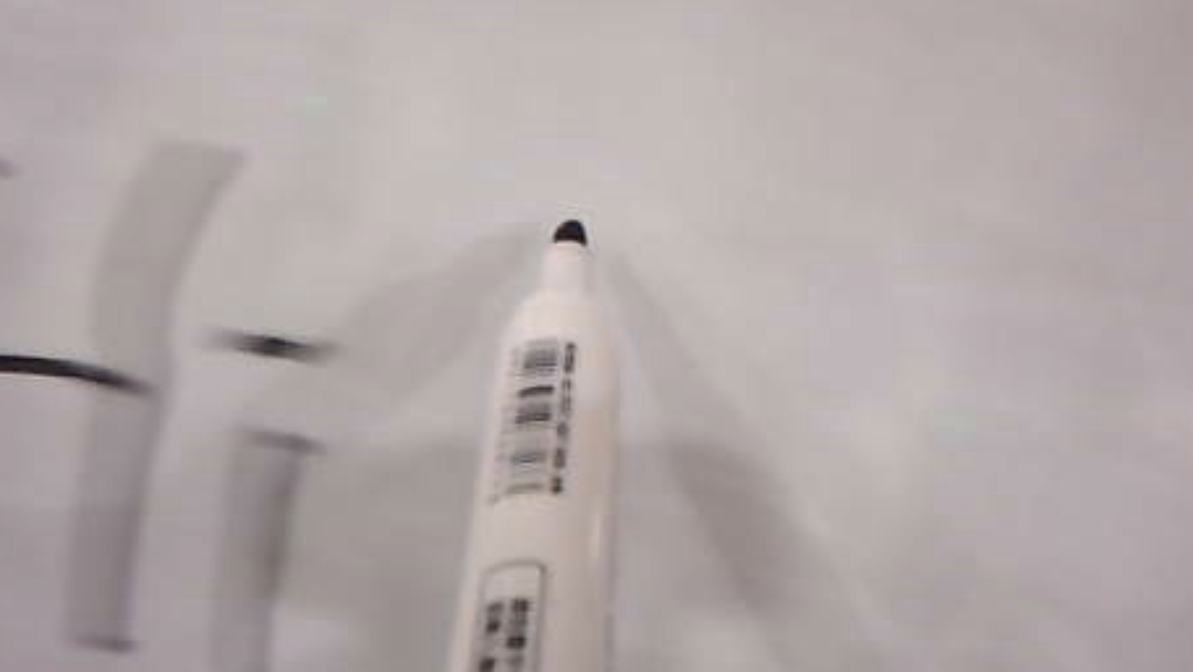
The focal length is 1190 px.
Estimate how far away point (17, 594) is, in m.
0.211
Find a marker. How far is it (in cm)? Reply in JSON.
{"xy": [524, 602], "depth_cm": 10.8}
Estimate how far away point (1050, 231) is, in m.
0.165
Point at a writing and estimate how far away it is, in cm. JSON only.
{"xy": [51, 372], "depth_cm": 19.6}
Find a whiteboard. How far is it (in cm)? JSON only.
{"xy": [1021, 265], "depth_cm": 16.7}
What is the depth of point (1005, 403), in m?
0.173
